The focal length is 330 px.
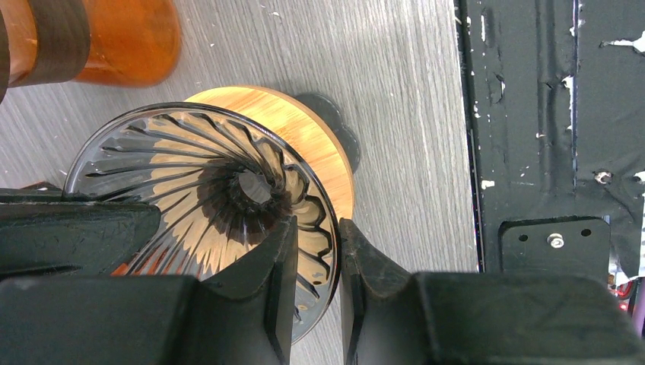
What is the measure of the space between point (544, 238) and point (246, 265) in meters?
0.241

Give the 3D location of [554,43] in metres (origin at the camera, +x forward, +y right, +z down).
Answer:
(0.202, 0.144, -0.088)

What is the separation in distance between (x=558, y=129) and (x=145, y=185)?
0.258m

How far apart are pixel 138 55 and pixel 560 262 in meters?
0.342

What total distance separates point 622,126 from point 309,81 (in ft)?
0.685

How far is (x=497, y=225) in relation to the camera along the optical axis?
0.254 m

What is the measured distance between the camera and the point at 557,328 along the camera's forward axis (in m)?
0.031

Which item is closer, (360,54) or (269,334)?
(269,334)

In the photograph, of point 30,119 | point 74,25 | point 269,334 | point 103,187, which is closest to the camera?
point 269,334

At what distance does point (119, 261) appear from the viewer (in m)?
0.137

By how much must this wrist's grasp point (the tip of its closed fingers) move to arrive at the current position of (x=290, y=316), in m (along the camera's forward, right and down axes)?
(-0.023, -0.010, 0.033)

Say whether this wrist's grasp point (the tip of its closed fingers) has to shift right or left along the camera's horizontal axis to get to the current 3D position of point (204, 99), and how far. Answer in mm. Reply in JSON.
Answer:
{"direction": "left", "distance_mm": 56}

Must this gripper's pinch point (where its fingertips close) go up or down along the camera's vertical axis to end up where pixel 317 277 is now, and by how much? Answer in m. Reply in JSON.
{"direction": "down", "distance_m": 0.023}

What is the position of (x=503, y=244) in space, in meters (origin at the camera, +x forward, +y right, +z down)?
(0.251, 0.139, 0.046)

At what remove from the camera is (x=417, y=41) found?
219mm

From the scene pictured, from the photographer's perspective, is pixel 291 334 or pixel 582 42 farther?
pixel 582 42

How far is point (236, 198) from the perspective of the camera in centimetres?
18.9

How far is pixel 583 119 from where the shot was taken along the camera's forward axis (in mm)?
213

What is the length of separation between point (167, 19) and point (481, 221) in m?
0.283

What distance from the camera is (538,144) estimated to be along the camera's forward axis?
0.744 feet

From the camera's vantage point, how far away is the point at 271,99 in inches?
6.17

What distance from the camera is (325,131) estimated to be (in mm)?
158

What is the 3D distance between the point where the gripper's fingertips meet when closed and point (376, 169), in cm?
12.2

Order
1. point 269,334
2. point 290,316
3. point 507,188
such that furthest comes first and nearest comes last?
1. point 507,188
2. point 290,316
3. point 269,334

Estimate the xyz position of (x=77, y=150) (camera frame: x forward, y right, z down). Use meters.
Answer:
(0.315, -0.236, -0.033)

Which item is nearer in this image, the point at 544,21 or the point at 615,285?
the point at 544,21

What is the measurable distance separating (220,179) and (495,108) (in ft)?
0.615
